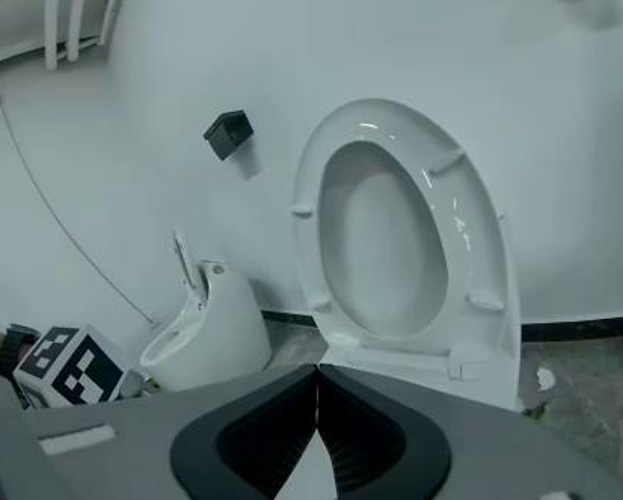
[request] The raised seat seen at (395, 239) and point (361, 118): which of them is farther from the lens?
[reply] raised seat seen at (395, 239)
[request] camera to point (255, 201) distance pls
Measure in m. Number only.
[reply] 0.980
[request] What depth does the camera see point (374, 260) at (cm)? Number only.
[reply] 39.2
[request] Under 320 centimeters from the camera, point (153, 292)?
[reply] Yes
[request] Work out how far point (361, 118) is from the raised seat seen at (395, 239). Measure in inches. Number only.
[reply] 7.6
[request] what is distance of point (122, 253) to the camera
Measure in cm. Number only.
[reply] 138.5
